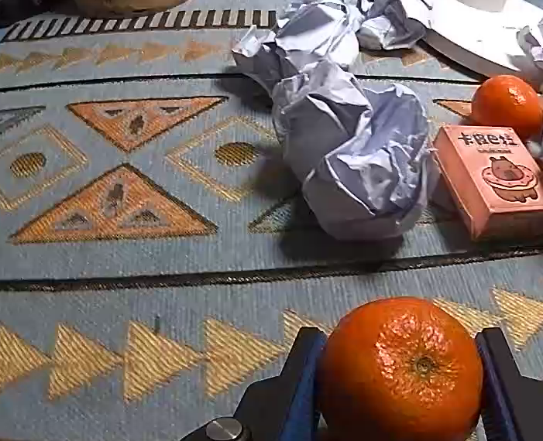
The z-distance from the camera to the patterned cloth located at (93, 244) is 6.9 inches.
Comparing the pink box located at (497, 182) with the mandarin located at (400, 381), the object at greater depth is the pink box.
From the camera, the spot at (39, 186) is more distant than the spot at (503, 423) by 4.6 inches.
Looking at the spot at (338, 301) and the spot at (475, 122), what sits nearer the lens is the spot at (338, 301).
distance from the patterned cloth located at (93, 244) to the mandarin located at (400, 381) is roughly 5.1 inches
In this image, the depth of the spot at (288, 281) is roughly 6.6 inches.
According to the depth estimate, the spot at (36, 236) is 7.0 inches from the camera.
